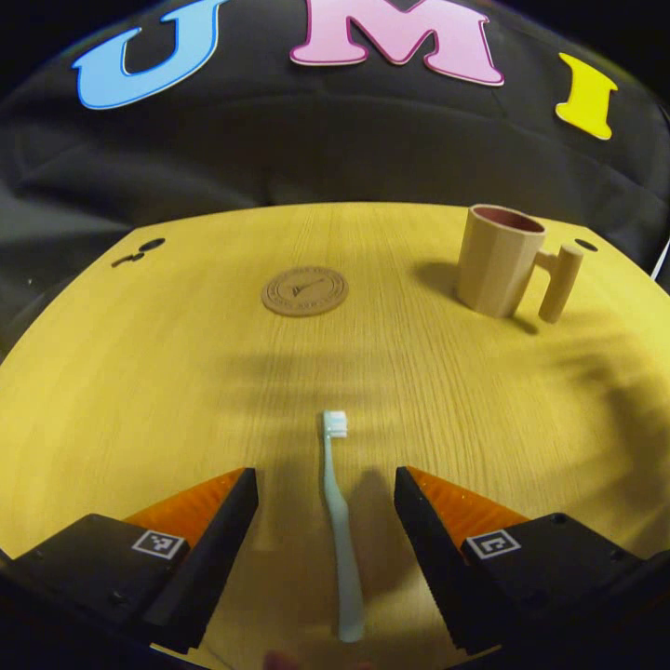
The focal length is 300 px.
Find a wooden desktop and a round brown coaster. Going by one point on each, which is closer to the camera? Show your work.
Wooden desktop: pixel (179, 372), depth ≈ 23.6 cm
Round brown coaster: pixel (306, 292), depth ≈ 31.5 cm
Depths: 23.6 < 31.5
Answer: wooden desktop
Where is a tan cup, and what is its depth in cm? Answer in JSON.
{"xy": [500, 261], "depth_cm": 22.7}
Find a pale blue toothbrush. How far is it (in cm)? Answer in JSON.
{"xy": [338, 521], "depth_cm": 14.3}
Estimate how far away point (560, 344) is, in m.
0.24
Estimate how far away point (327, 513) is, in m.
0.15
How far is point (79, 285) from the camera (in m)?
0.37
